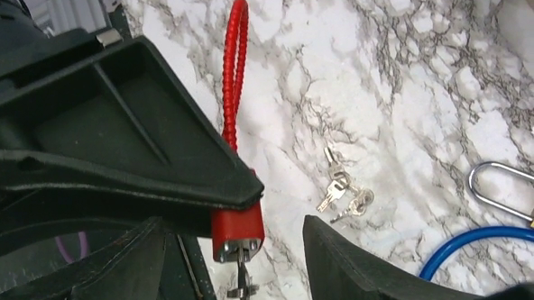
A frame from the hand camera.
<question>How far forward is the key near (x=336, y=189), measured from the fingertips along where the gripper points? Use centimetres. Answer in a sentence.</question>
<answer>The forward distance from the fingertips along the approach axis to the key near (x=336, y=189) is 17.6 cm.</answer>
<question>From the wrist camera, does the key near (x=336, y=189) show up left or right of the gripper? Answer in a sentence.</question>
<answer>With the gripper as reference, the key near (x=336, y=189) sits to the right.</answer>
